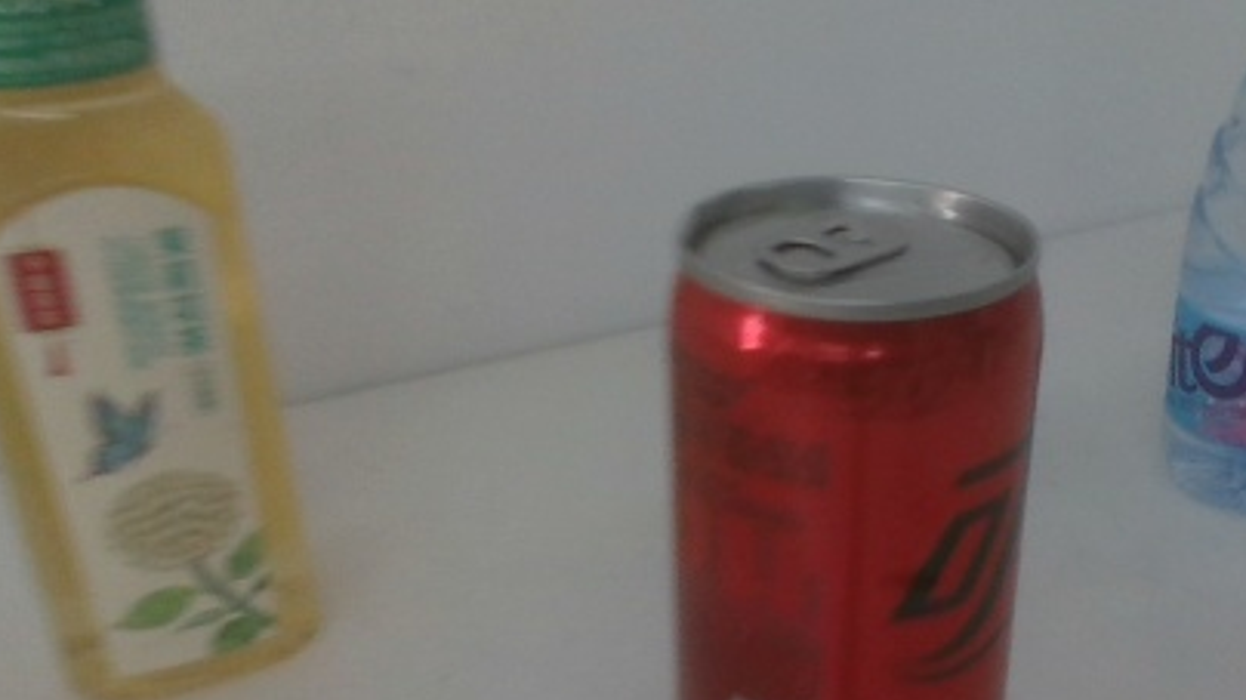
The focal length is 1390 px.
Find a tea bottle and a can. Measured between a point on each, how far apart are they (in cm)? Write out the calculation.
Tea bottle: pixel (115, 316), depth ≈ 29.5 cm
Can: pixel (843, 593), depth ≈ 20.0 cm
Offset in the image plane ≈ 15.9 cm
Depth offset = 29.5 − 20.0 = 9.5 cm
Distance = √(offset in the image plane² + depth offset²) = √(15.9² + 9.5²) = 18.5 cm
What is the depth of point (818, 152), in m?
0.564
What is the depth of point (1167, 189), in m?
0.666
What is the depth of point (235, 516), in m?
0.331
